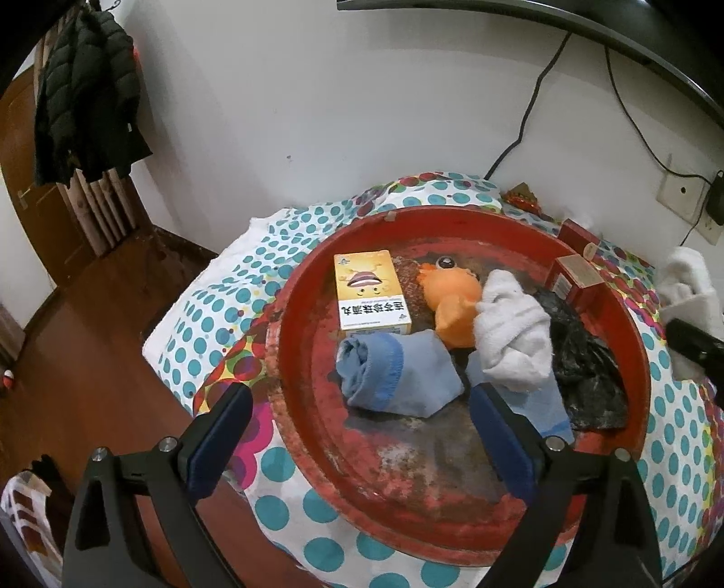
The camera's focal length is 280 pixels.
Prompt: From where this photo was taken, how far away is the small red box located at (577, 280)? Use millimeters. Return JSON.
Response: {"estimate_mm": 199}

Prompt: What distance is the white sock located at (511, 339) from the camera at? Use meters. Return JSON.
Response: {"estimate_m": 0.138}

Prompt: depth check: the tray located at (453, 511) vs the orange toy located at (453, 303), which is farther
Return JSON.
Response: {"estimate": "orange toy"}

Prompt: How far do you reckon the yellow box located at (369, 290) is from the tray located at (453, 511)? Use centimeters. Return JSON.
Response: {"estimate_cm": 17.1}

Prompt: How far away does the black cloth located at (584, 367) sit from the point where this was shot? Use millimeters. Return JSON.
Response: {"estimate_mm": 157}

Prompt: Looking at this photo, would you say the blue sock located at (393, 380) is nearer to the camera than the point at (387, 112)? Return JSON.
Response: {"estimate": true}

